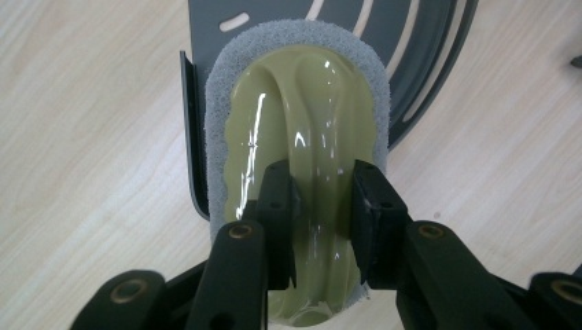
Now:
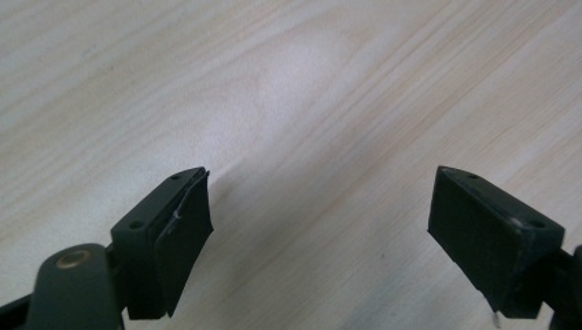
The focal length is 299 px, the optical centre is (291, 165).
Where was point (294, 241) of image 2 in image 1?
out of view
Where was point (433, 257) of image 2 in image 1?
out of view
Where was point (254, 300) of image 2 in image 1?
out of view
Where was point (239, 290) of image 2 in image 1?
out of view
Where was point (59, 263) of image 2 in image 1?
on the gripper
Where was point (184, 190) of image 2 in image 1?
on the gripper
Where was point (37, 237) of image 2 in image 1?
out of view
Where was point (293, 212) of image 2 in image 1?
out of view
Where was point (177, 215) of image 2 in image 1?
on the gripper
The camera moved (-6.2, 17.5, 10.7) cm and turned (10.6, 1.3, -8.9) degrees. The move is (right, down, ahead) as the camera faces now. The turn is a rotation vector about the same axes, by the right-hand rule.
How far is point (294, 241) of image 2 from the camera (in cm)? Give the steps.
Match in image 1: out of view, so can't triangulate
Depth ≈ 12.5 cm
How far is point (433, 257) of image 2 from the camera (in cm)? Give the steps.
Match in image 1: out of view, so can't triangulate
Depth ≈ 13.3 cm
